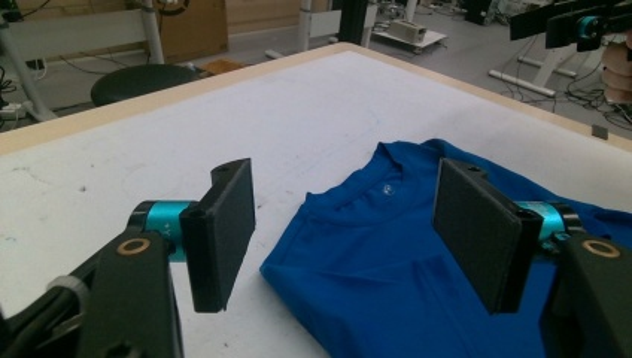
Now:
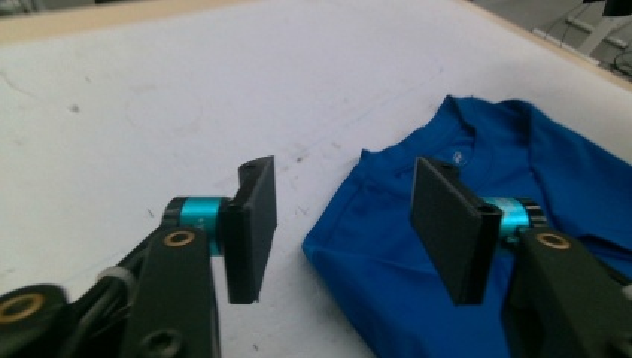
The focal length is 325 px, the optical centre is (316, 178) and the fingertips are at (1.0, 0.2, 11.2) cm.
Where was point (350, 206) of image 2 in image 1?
[298, 236]
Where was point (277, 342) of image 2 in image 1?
[242, 340]
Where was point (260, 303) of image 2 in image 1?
[227, 312]
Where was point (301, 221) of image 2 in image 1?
[261, 252]
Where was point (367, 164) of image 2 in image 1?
[310, 203]
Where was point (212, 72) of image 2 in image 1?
[190, 148]
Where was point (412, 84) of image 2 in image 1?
[352, 137]
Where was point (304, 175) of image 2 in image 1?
[263, 217]
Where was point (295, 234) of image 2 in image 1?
[256, 262]
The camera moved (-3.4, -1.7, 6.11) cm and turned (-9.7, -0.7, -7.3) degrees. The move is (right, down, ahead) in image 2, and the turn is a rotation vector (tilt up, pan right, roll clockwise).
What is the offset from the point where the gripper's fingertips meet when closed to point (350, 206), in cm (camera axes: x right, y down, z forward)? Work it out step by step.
Same point in image 1: (298, 236)
Lens distortion: small
With the camera's turn undone = (298, 236) rotated by (9.7, 0.7, 7.3) degrees = (299, 178)
Shift in x = 299 - 350 = -51 px
Pixels from centre = 299 - 316 = -17 px
Depth = (focal length * move right - pixels from centre * move ahead) / shift = (325 * (-3.4) - (-17) * 6.11) / (-51) = (-1105 - (-103.87)) / (-51) = -1001.13 / (-51) = 19.6 cm
Right of the camera = (x - centre x) * depth / focal length = (350 - 316) * 19.6 / 325 = 2.1 cm
Down from the camera = (y - centre y) * depth / focal length = (206 - 178) * 19.6 / 325 = 1.7 cm
Offset = (right, down, depth) - fingertips = (2.1, 1.7, 19.6) - (1.0, 0.2, 11.2) = (1.1, 1.5, 8.4) cm
Would closing now pinch that exact spot? no
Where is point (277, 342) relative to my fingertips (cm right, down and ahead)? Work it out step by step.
Same point in image 1: (242, 340)
Lens distortion: small
With the camera's turn undone = (242, 340) rotated by (9.7, 0.7, 7.3) degrees = (235, 266)
Shift in y = 266 - 342 = -76 px
Pixels from centre = 266 - 178 = 88 px
Depth = (focal length * move down - pixels from centre * move ahead) / shift = (325 * (-1.7) - 88 * 6.11) / (-76) = (-552.5 - 537.68) / (-76) = -1090.18 / (-76) = 14.3 cm
Right of the camera = (x - centre x) * depth / focal length = (277 - 316) * 14.3 / 325 = -1.7 cm
Down from the camera = (y - centre y) * depth / focal length = (342 - 178) * 14.3 / 325 = 7.2 cm
Offset = (right, down, depth) - fingertips = (-1.7, 7.2, 14.3) - (1.0, 0.2, 11.2) = (-2.7, 7.0, 3.1) cm
Would closing now pinch that exact spot? no
